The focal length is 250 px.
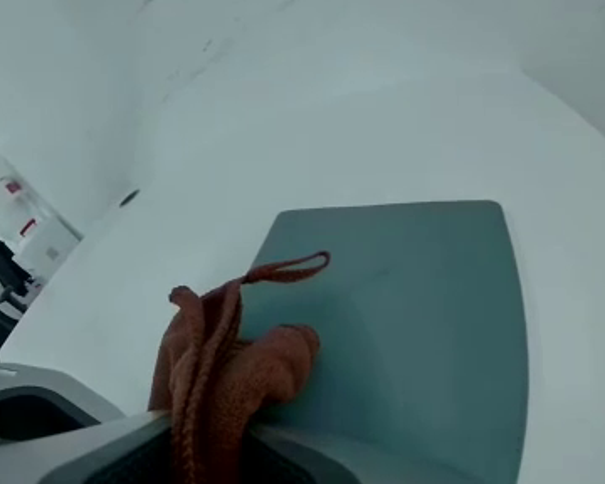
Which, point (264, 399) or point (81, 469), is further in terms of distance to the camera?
point (264, 399)

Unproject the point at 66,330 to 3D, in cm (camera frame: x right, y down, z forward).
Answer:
(-31.1, 11.2, 22.8)

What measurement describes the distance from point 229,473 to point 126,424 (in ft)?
0.131

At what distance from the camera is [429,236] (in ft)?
0.482

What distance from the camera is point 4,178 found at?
2.248ft

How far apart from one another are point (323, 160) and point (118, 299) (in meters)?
0.280

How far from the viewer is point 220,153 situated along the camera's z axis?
44.3 cm

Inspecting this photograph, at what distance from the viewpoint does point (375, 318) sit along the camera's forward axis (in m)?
0.121

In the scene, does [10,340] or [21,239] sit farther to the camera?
[21,239]

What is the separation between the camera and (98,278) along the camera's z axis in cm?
29.6

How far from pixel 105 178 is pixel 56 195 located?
1.516ft

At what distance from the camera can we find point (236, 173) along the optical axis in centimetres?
34.6

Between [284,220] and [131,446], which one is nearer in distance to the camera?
[131,446]

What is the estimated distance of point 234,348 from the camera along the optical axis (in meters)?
0.091

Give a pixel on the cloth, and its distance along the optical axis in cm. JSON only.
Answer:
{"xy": [219, 355], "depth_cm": 8.5}

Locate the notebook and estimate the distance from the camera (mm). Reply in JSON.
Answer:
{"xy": [426, 321], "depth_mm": 112}

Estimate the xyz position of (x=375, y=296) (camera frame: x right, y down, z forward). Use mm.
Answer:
(37, 26, 130)

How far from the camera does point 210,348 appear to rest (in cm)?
8.5
